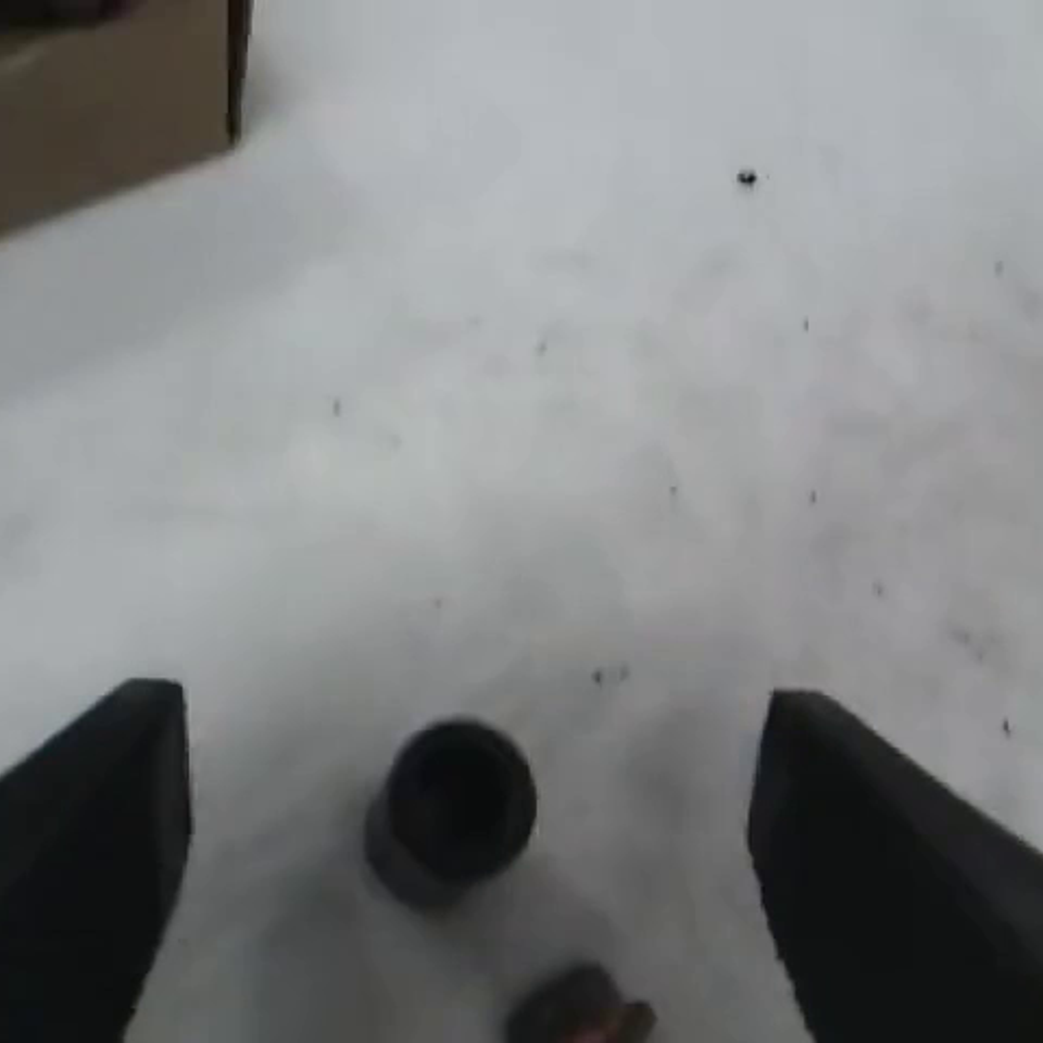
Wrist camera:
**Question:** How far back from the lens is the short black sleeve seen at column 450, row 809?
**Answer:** 12.4 cm

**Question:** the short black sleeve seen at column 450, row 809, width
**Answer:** 1.7 cm

